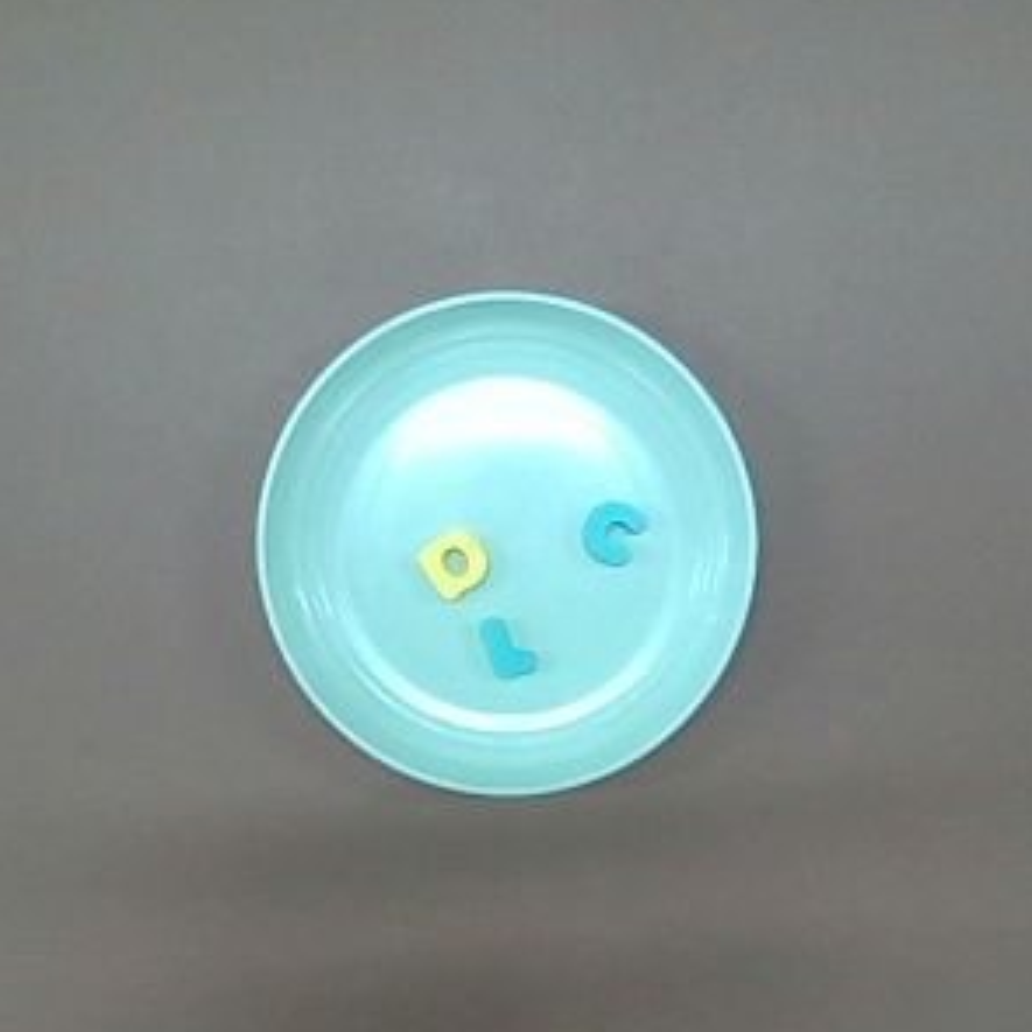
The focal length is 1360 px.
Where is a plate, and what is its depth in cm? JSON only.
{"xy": [505, 502], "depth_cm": 55.2}
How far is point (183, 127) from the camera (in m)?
0.536
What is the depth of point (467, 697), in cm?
56.4
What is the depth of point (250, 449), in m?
0.556
